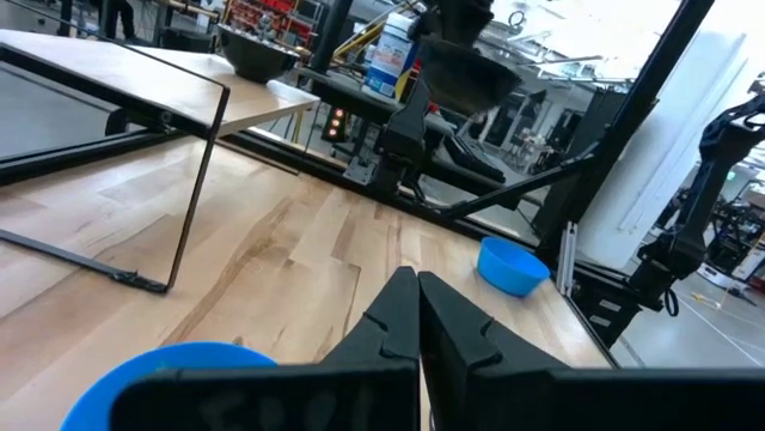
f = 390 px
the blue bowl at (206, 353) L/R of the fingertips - left
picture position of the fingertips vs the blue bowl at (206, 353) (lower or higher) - higher
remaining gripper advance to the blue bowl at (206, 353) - 4.2 inches
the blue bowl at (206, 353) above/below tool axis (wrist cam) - down 4.3 inches
